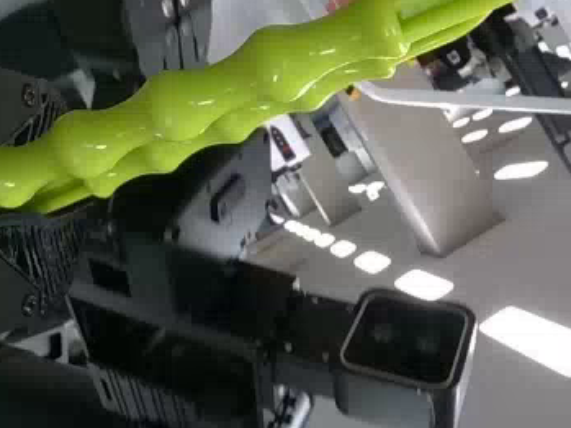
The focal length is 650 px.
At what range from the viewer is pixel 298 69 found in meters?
0.107

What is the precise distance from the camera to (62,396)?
40.7 centimetres

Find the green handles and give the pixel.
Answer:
(352, 41)

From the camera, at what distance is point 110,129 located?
0.116 metres

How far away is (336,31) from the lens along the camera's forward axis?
106 mm

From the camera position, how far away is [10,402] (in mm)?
411

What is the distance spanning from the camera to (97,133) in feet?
0.380

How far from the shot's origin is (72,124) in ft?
0.385

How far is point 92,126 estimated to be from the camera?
0.116 meters
